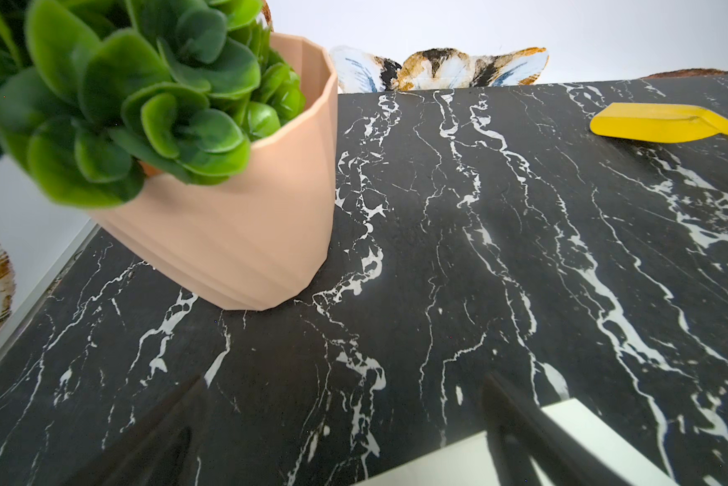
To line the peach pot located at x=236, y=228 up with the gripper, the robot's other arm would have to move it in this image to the right.
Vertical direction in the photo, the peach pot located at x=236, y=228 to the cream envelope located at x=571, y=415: down.
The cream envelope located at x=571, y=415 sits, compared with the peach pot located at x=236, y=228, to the right in the photo.
